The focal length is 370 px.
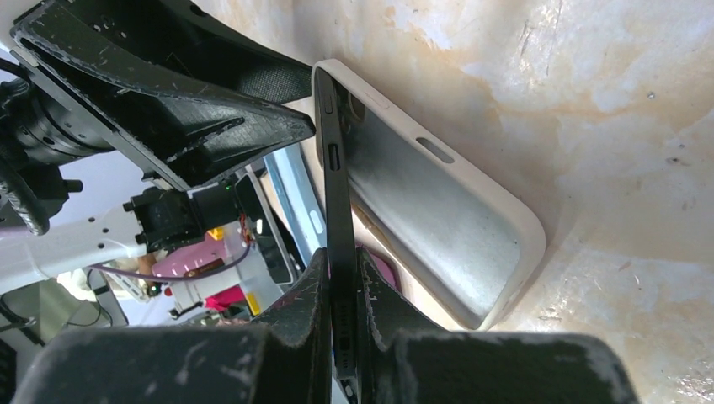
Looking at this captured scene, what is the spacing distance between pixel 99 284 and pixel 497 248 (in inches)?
38.59

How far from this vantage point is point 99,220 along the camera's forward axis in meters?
0.45

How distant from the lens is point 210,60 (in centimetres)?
20.8

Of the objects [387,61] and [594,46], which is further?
[387,61]

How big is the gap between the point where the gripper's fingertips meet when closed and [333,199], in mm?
30

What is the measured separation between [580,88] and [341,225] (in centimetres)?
8.1

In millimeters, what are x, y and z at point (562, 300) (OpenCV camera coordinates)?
(73, 34, 128)

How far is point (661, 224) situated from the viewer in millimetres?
94

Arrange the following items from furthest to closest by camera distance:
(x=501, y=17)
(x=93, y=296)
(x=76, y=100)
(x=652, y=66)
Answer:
(x=93, y=296)
(x=76, y=100)
(x=501, y=17)
(x=652, y=66)

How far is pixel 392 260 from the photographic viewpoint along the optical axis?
224mm

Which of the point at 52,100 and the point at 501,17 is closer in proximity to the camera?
the point at 501,17

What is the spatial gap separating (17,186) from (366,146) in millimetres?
228

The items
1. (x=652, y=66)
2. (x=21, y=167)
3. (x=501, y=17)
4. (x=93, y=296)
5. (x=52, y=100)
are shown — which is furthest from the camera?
(x=93, y=296)

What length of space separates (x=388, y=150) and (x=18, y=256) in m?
0.47

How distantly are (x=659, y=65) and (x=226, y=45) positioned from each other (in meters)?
0.19

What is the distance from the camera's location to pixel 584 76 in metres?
0.10

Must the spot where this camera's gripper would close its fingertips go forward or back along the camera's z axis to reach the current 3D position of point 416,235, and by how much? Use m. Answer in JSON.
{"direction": "forward", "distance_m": 0.020}

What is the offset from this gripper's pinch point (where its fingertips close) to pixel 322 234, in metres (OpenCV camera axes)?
(-0.024, 0.004, 0.153)

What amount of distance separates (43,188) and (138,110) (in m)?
0.14

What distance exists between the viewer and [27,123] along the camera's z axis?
20.7 centimetres

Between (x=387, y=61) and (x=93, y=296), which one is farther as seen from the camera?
(x=93, y=296)

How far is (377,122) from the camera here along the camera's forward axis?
6.56 inches

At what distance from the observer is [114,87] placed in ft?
0.55

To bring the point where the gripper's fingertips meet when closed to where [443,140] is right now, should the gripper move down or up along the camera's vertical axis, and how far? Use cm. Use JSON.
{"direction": "up", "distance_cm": 4.7}

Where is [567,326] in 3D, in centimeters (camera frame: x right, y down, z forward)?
(7.6, 4.4, 13.0)

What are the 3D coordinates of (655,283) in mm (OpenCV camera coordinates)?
(83, 22, 100)

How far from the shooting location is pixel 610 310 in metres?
0.11
